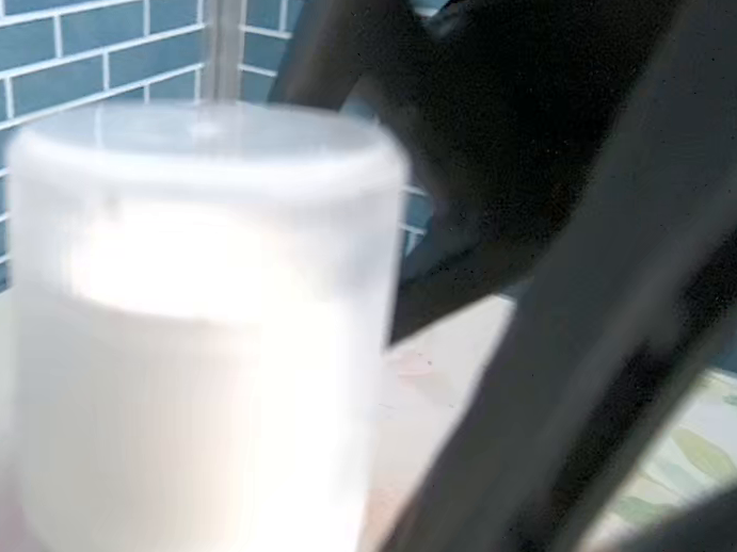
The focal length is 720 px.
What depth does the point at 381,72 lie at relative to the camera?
0.129m

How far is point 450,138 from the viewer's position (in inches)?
5.42

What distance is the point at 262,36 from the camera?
824mm

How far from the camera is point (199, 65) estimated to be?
32.67 inches

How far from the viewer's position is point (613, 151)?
0.201 ft

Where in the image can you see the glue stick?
[199,449]

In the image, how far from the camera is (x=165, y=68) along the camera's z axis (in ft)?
2.540
